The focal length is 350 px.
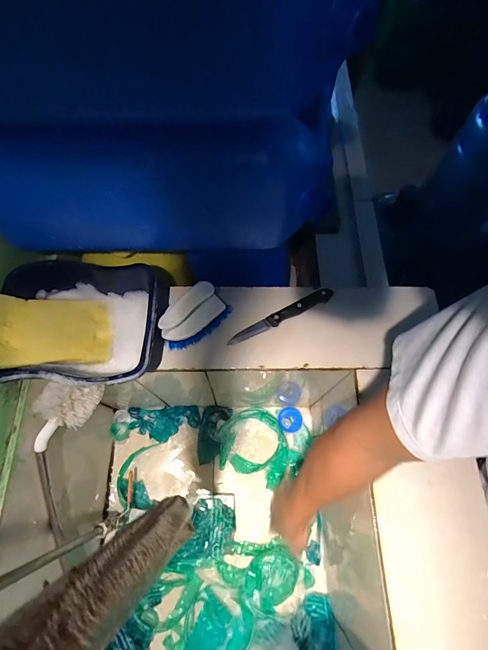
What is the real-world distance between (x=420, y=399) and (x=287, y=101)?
0.408 meters

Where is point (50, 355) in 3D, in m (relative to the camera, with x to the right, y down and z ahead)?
(-0.248, 0.039, 0.448)

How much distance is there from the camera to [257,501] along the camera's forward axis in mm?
767

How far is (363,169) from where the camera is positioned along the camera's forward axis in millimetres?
862

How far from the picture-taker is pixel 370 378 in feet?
1.633

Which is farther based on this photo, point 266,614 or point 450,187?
point 450,187

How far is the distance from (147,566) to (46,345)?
301 millimetres

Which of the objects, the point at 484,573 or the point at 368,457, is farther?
the point at 484,573

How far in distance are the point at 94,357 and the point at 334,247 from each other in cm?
53.8

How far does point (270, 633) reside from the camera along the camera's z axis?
66.6 centimetres

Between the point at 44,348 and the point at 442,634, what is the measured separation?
1.889 feet

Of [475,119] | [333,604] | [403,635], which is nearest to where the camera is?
[403,635]

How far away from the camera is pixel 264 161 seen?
0.371 metres

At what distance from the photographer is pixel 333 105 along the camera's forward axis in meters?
0.939

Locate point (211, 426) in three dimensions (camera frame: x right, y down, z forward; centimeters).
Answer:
(-7.6, 23.9, 82.0)

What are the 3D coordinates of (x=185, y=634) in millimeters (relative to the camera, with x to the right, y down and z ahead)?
(-112, 594, 669)

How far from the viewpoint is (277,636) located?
65.9 cm

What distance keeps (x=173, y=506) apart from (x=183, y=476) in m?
0.391

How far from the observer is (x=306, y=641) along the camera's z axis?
618 mm

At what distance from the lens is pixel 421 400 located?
10.94 inches

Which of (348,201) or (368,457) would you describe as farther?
(348,201)

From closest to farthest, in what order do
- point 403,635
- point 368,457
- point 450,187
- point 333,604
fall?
1. point 368,457
2. point 403,635
3. point 333,604
4. point 450,187

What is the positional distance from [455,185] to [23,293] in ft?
3.420
